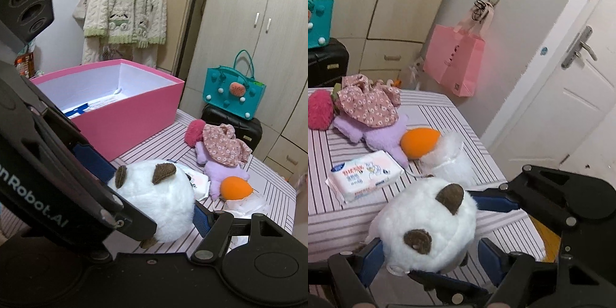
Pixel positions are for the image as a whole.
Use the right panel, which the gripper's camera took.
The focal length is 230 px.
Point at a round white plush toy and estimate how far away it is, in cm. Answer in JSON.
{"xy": [427, 229], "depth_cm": 14.3}
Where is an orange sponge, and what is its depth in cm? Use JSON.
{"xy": [421, 143], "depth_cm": 29.4}
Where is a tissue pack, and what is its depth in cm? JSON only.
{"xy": [365, 175], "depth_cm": 25.8}
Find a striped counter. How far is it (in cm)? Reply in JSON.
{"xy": [309, 189], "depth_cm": 24.1}
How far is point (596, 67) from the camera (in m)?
0.736
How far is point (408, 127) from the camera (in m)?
0.371
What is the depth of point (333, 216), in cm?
23.5
